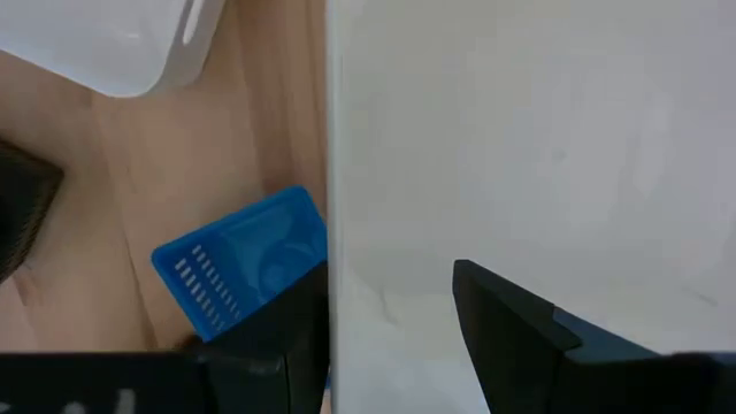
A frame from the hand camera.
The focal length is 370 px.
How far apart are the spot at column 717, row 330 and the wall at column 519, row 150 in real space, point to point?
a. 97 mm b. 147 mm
b
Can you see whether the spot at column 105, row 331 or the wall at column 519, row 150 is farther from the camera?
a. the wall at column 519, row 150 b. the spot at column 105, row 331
b
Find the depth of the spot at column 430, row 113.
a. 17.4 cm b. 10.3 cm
a
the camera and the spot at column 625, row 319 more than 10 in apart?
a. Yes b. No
b
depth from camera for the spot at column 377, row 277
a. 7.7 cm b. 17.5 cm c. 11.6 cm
b
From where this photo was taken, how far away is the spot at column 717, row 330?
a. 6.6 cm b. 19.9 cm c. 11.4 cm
b
